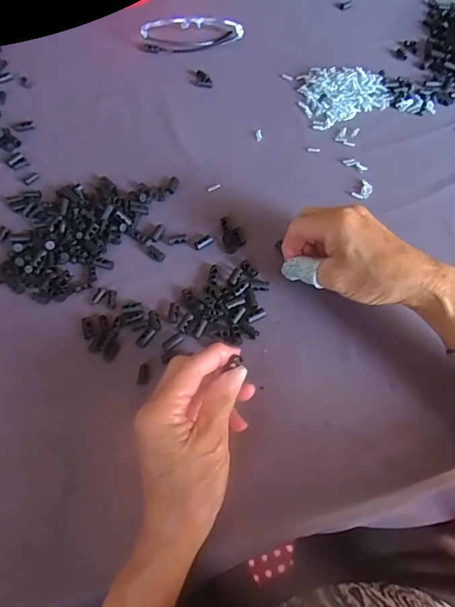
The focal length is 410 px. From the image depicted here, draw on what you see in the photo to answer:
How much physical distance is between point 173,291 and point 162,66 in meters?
0.336

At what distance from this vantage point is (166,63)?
54.6 centimetres

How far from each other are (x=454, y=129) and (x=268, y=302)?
346 millimetres

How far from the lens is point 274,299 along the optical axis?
1.258 ft

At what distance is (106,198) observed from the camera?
1.403 ft

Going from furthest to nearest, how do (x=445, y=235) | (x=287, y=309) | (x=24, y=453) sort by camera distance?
1. (x=445, y=235)
2. (x=287, y=309)
3. (x=24, y=453)

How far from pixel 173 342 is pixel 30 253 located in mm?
163

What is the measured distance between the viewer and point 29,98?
501 mm

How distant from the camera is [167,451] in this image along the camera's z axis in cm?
25.5

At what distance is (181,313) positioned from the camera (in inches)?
14.76

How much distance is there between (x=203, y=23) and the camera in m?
0.558

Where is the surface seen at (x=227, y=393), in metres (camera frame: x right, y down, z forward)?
(0.000, 0.063, 0.288)

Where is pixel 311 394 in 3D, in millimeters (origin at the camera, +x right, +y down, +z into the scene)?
(70, 76, 347)

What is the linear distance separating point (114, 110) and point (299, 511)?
474 mm

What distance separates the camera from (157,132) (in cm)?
49.0

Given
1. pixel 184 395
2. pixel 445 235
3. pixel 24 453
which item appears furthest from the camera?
pixel 445 235

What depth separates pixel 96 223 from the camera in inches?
16.00

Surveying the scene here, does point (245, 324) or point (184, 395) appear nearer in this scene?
point (184, 395)

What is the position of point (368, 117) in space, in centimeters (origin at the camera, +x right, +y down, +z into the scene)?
(17.4, -23.0, 51.0)

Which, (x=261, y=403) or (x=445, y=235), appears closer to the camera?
(x=261, y=403)

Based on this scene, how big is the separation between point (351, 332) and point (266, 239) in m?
0.124

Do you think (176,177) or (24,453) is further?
(176,177)

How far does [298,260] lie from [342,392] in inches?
4.70
